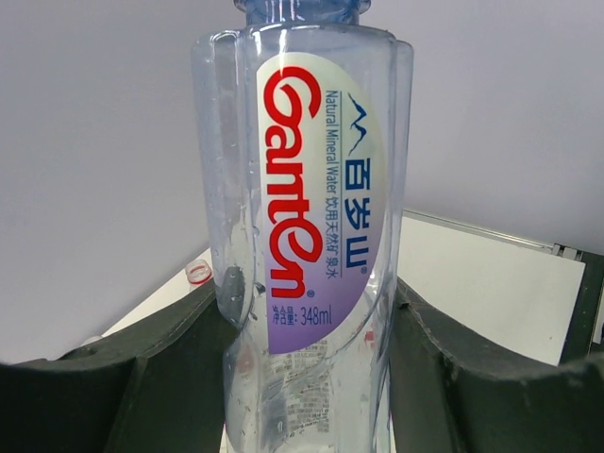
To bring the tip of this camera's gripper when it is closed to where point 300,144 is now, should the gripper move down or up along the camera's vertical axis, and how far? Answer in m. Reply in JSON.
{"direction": "up", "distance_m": 0.034}

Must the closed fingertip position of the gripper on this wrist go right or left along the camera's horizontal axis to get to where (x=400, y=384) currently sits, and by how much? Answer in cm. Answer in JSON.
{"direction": "right", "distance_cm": 2.2}

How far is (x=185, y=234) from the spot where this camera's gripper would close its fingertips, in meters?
0.768

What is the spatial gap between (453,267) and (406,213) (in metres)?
0.213

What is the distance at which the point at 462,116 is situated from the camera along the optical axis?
774 mm

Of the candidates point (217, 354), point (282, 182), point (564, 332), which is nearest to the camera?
point (282, 182)

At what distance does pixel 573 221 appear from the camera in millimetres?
750

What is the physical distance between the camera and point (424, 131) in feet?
2.768

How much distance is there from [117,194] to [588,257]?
2.840 feet

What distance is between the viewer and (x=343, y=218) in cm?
8.4

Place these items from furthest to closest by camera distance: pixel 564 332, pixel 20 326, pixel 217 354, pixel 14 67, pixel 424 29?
pixel 424 29
pixel 20 326
pixel 564 332
pixel 14 67
pixel 217 354

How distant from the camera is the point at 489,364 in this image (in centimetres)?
6.5

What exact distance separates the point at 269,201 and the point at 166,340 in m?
0.035

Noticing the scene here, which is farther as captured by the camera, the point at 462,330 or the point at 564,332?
the point at 564,332

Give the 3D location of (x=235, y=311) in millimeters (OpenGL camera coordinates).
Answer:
(-16, -21, -102)

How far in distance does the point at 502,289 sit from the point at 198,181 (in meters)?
0.625

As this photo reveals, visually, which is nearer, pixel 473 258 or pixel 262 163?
pixel 262 163

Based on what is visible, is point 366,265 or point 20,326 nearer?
point 366,265

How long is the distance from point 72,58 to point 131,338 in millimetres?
663

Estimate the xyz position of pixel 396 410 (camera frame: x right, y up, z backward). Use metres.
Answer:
(0.026, -0.050, -0.108)

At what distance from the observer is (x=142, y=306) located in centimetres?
81.2

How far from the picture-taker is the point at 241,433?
110 millimetres

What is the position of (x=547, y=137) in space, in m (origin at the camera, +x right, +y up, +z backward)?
(0.438, 0.159, -0.699)

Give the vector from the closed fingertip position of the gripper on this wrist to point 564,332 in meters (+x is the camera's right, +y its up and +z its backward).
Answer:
(0.404, -0.146, -0.454)

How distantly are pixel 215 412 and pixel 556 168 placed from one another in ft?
2.610

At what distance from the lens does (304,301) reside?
88mm

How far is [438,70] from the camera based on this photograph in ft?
2.482
